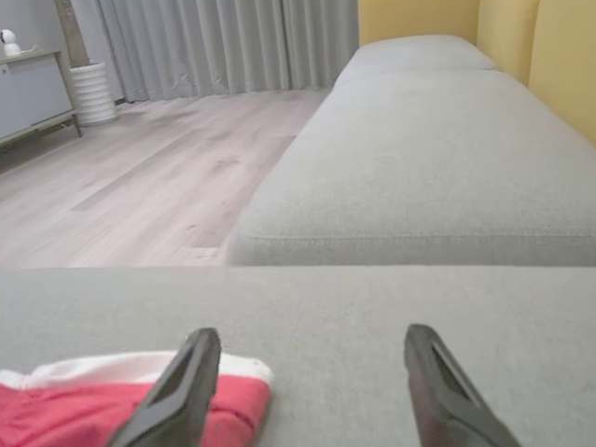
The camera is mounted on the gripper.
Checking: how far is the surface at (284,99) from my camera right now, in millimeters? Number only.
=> 3450
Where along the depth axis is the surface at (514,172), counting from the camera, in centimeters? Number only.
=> 63.0
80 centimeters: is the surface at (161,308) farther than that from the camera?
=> No
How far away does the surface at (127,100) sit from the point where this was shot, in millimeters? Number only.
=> 4128
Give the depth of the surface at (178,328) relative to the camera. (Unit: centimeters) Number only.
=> 34.6
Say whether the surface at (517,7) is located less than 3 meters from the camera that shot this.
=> Yes
